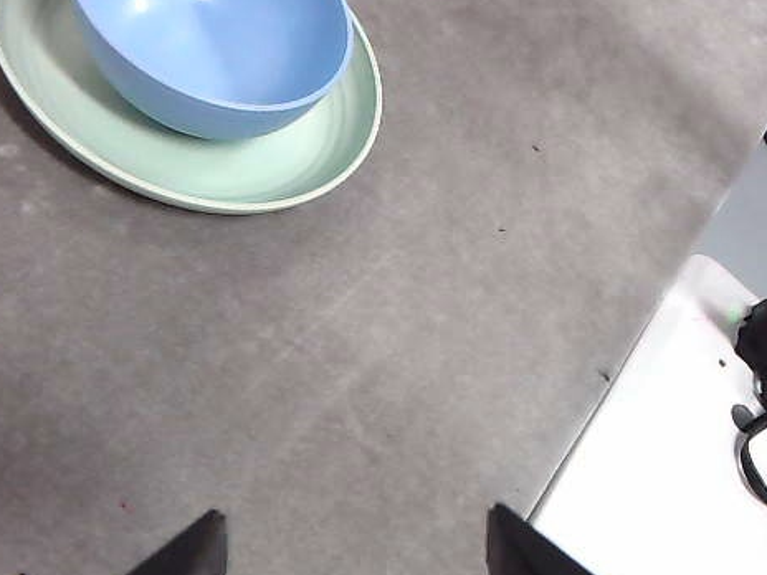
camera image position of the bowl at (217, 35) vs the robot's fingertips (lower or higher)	Higher.
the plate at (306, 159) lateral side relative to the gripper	Left.
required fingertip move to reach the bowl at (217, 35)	Left 0.080 m, up 0.088 m and forward 0.348 m.
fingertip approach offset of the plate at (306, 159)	0.315 m.
